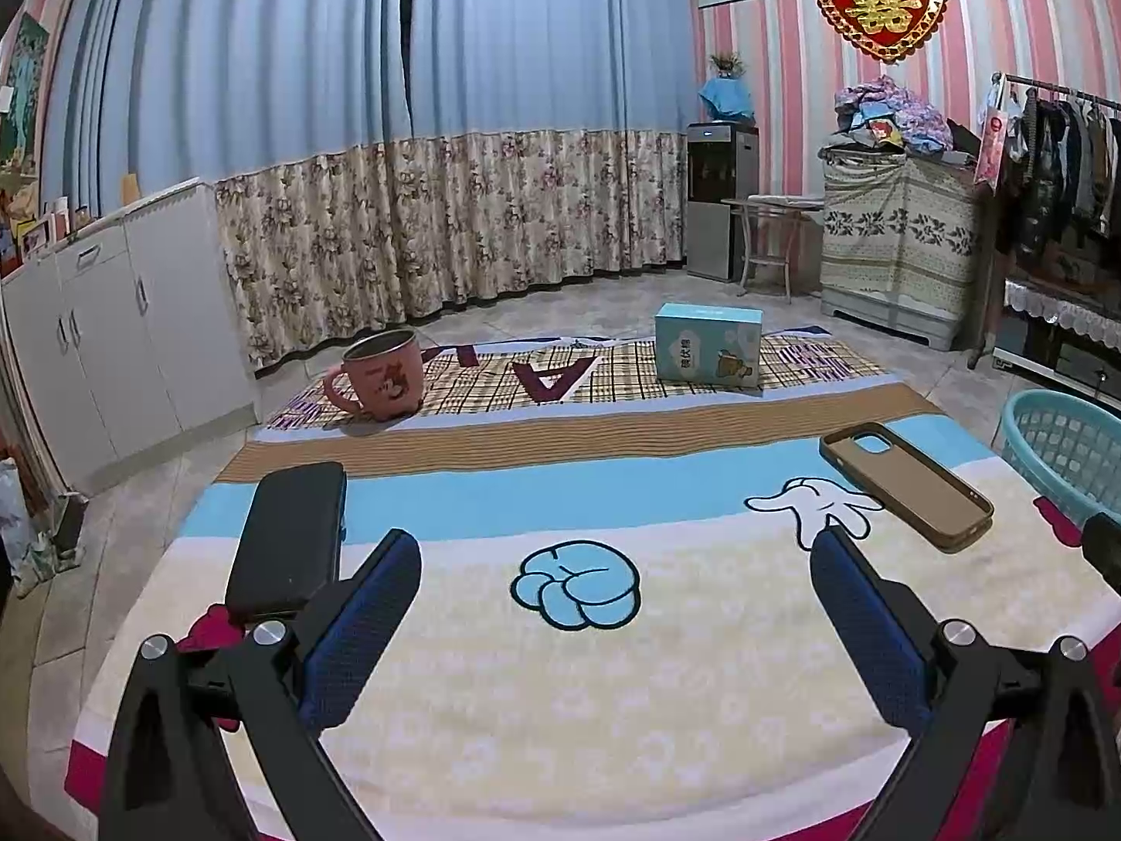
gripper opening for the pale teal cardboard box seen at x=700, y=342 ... 10.5 cm
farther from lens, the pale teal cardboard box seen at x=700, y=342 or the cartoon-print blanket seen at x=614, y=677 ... the pale teal cardboard box
